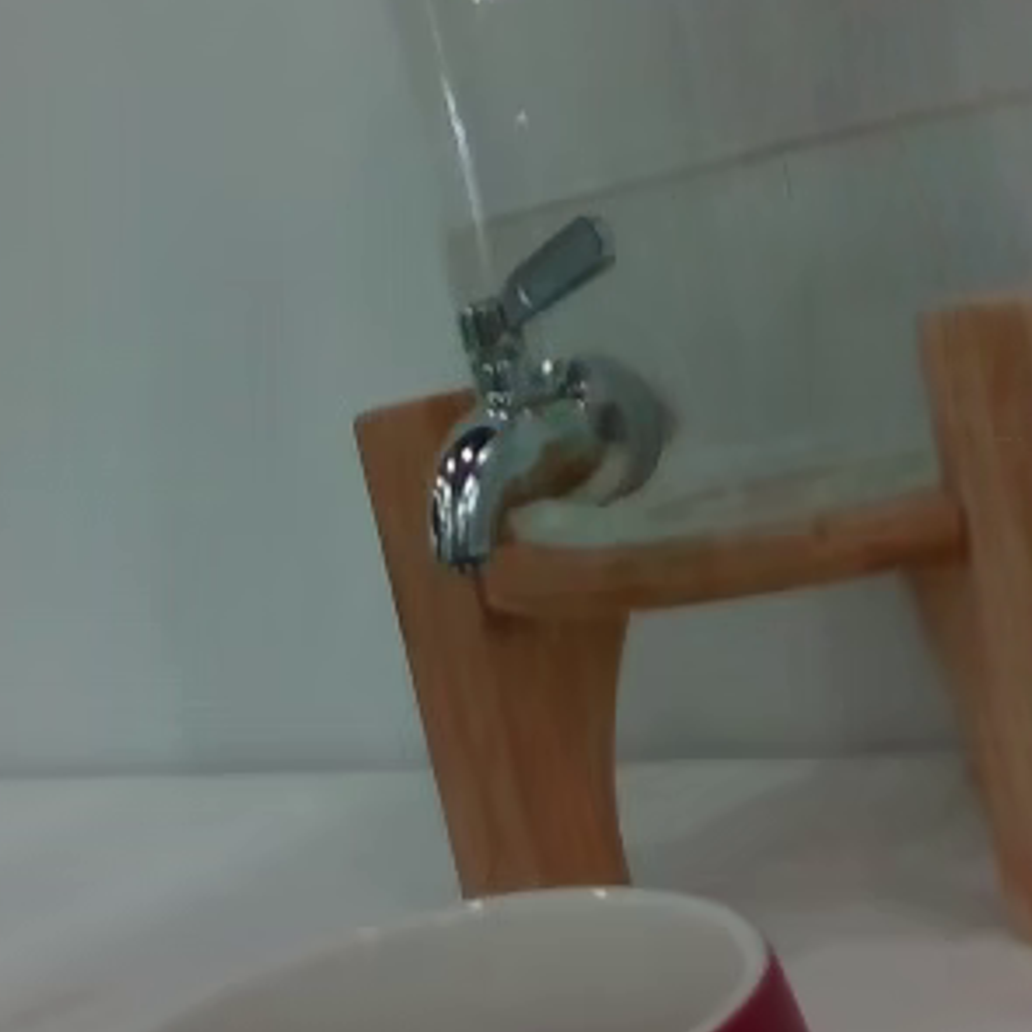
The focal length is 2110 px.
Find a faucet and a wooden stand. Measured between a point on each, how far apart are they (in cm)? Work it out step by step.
Faucet: at (561, 428), depth: about 45.6 cm
Wooden stand: at (512, 652), depth: about 52.7 cm
Offset in the image plane: about 5.5 cm
Depth offset = 52.7 - 45.6 = 7.1 cm
Total distance = sqrt(offset in the image plane^2 + depth offset^2) = sqrt(5.5^2 + 7.1^2) = 9.0 cm
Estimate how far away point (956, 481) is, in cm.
44.2
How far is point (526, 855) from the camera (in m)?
0.54
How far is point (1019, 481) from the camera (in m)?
0.42
